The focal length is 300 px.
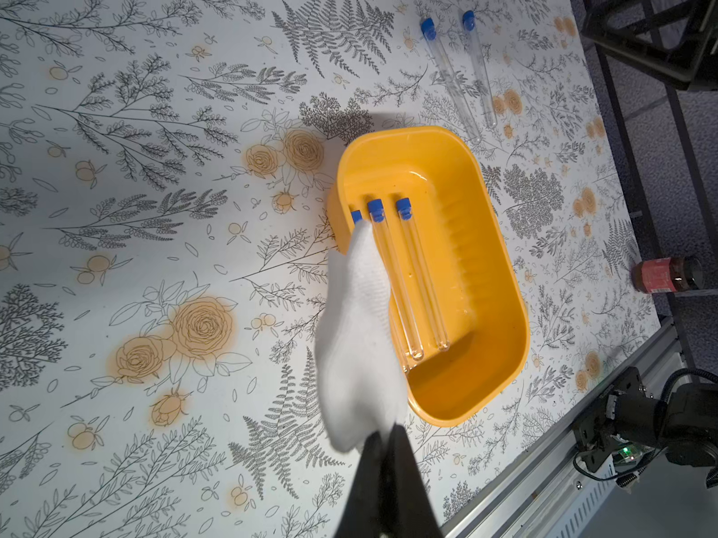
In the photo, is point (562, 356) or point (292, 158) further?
point (562, 356)

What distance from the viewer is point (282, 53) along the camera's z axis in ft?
0.99

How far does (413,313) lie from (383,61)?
278mm

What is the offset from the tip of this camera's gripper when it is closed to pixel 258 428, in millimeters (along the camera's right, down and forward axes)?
(-86, 69, 153)

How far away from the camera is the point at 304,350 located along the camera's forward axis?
0.887 ft

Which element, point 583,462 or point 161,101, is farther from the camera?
point 583,462

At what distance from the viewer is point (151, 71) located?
0.25 meters

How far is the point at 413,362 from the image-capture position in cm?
30.8

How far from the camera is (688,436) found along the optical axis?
331mm

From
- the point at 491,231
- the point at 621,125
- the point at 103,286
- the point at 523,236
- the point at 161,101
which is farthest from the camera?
the point at 621,125

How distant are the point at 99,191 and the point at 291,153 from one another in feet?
0.47

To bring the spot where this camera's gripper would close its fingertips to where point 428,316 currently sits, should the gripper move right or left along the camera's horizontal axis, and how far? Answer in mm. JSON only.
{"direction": "right", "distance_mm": 70}

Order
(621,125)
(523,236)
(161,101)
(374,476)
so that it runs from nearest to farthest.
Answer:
1. (374,476)
2. (161,101)
3. (523,236)
4. (621,125)

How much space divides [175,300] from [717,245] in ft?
2.76

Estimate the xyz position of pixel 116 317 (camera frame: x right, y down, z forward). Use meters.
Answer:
(-0.166, 0.031, 0.223)

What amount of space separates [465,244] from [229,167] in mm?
248

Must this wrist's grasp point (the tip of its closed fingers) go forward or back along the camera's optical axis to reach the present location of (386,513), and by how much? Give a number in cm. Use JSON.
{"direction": "back", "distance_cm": 2.7}

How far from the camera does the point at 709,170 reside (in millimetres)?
495

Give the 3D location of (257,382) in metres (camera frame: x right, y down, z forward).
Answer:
(-0.081, 0.086, 0.252)

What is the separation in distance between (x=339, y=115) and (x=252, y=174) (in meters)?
0.11

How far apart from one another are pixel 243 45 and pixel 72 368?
276mm

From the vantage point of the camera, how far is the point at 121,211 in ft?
0.76

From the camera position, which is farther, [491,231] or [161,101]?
[491,231]

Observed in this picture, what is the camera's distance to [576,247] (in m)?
0.47

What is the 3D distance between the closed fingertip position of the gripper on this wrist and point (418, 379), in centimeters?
22.6

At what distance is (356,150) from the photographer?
24.7 centimetres

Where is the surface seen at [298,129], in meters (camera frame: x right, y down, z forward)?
(-0.057, -0.126, 0.297)
